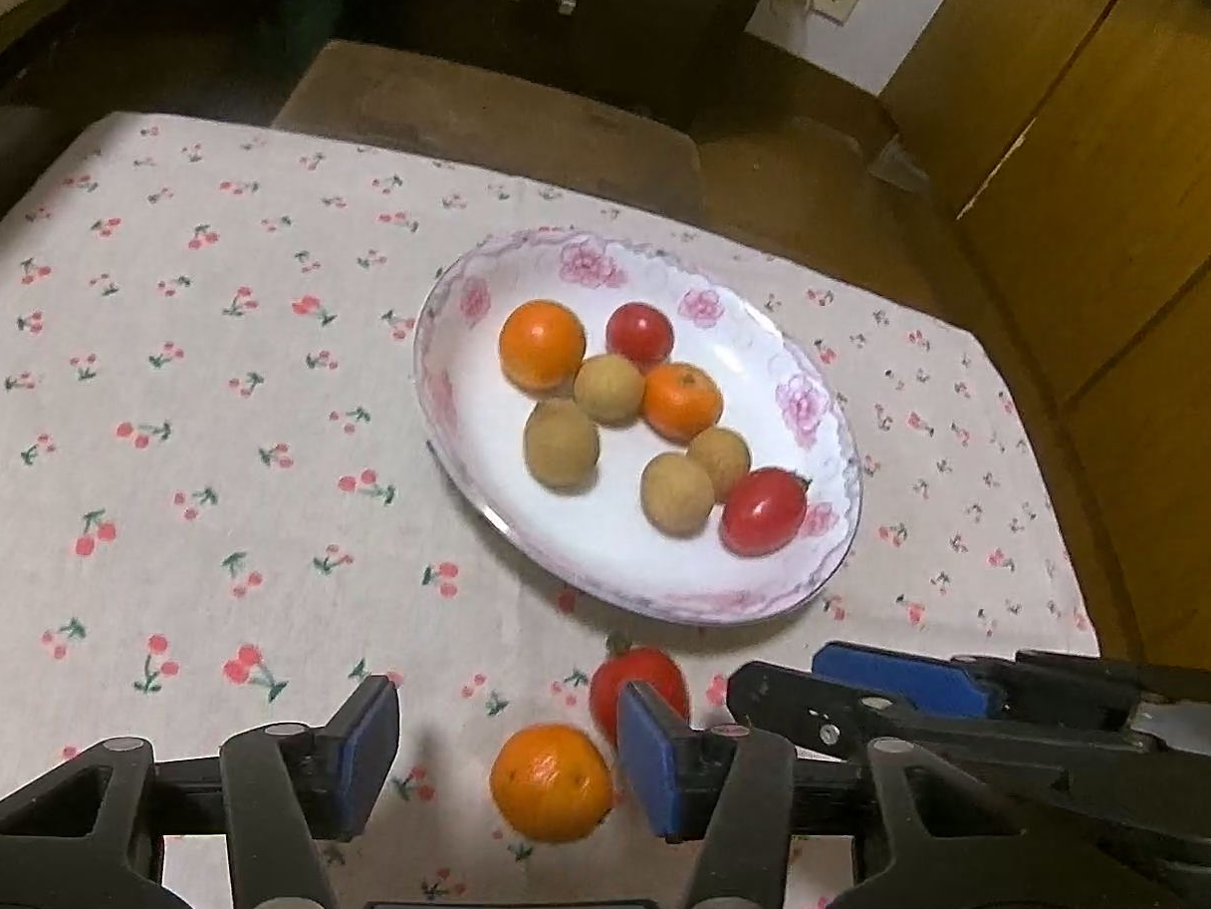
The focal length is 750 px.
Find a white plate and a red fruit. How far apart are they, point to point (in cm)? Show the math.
White plate: pixel (595, 537), depth ≈ 26.4 cm
Red fruit: pixel (766, 505), depth ≈ 26.3 cm
Offset across the image ≈ 6.5 cm
Depth offset = 26.4 - 26.3 = 0.1 cm
Distance = sqrt(offset across the image^2 + depth offset^2) = sqrt(6.5^2 + 0.1^2) = 6.5 cm
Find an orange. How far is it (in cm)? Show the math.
Location: (551, 784)
Edges: (503, 815), (599, 752)
Apparent size = sqrt((599 - 503)^2 + (815 - 752)^2) = 115 px
Real size ≈ 3.2 cm
Distance = focal length * real size / apparent size = 750 * 3.2 / 115 = 20.9 cm
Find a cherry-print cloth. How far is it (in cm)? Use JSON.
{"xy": [141, 483], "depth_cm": 22.7}
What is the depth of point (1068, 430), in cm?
75.8
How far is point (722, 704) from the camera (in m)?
0.254
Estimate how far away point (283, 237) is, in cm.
31.0
